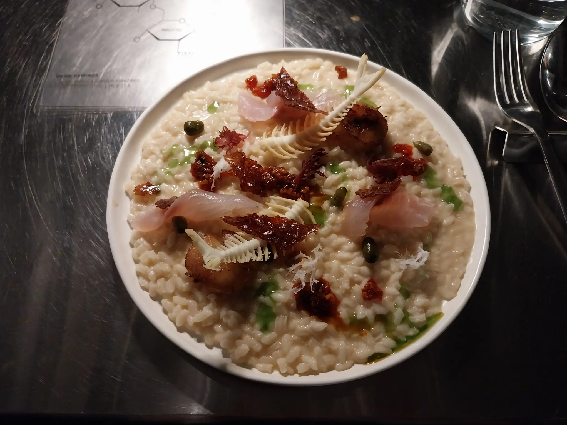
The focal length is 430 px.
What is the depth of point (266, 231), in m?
0.209
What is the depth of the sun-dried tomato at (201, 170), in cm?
27.0
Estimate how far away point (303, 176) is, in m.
0.263
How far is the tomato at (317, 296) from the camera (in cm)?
20.8
